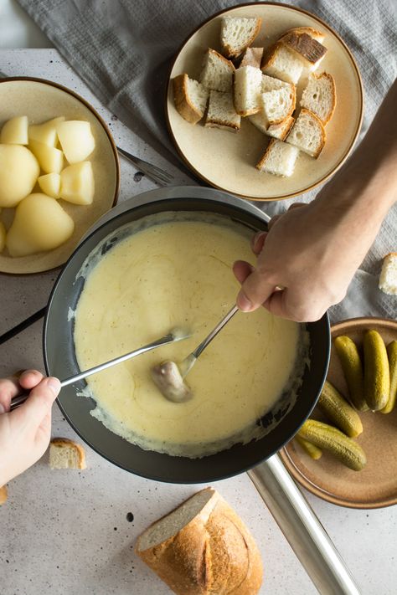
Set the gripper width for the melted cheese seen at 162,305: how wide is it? approx. 21.1 cm
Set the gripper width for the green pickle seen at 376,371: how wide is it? approx. 2.3 cm
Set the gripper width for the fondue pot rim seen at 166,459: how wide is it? approx. 26.1 cm
